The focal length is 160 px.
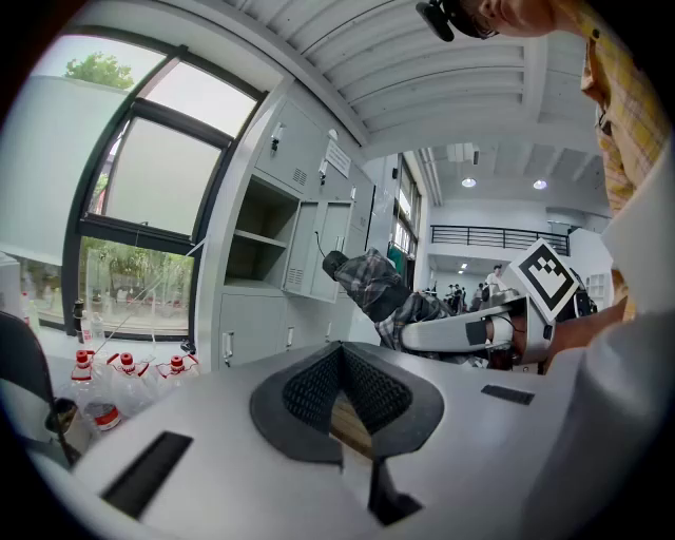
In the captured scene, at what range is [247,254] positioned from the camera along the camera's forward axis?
3.020 ft

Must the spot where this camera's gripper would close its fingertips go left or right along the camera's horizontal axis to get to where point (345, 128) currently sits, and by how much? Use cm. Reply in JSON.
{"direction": "right", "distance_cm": 7.6}

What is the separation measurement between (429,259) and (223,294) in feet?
20.229

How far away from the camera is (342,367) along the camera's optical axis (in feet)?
0.322

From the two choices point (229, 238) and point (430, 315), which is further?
point (229, 238)

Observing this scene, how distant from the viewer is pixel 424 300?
6.06 inches

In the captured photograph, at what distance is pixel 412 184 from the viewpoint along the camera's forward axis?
5040 mm

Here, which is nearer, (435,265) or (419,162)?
(419,162)

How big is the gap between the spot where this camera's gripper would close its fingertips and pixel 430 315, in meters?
0.090

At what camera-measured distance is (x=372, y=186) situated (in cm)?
122.3

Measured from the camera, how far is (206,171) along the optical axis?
899mm

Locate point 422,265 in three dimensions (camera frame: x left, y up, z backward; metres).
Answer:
(-2.783, 0.086, -4.946)

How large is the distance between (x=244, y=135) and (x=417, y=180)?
5.714 metres

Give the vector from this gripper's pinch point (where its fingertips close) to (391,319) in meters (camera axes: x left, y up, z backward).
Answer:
(-0.046, 0.001, -0.044)

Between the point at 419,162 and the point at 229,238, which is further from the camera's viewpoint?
the point at 419,162

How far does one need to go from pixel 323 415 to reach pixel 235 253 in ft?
3.315

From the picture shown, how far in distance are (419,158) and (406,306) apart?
610.0 cm

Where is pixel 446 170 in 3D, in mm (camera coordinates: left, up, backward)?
(-3865, 3502, -4543)

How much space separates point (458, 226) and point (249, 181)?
6539mm

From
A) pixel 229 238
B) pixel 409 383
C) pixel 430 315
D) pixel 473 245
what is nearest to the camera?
pixel 409 383

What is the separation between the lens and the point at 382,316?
162mm

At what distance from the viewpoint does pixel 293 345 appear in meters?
0.760

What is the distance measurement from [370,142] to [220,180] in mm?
1913

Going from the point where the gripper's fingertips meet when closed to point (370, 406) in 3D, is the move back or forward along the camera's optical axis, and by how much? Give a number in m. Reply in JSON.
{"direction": "back", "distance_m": 0.037}

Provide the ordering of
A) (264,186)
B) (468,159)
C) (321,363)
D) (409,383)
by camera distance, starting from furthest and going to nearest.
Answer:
(468,159) > (264,186) > (321,363) > (409,383)

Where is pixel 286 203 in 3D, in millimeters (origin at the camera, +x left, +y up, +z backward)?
(271, 337, -772)

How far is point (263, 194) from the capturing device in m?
0.702
